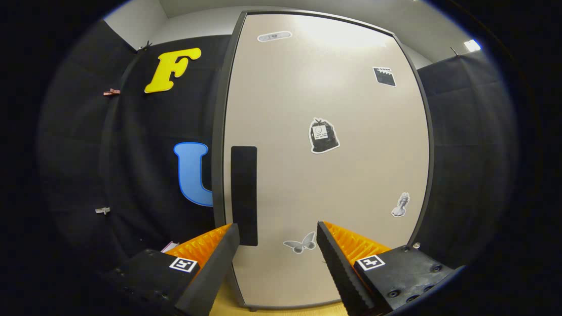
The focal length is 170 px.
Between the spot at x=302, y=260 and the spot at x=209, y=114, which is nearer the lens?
spot at x=302, y=260
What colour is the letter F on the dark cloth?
The letter F is yellow.
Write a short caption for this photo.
A gripper with orange-lined fingers faces a pale board decorated with small pictures.
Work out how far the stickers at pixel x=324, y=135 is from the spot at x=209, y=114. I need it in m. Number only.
0.578
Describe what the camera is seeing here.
A fisheye view shows a pale board with a dark frame, with several small pictures stuck on it and a black rectangle near its left side. Dark cloth hangs on both sides, with colourful letters on the left. Two gripper fingers with orange parts and black-and-white square markers reach in from the bottom.
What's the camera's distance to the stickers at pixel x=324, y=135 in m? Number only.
0.202
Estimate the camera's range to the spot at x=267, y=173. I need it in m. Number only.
0.198
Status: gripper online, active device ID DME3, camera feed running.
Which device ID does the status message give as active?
The active device ID is DME3.
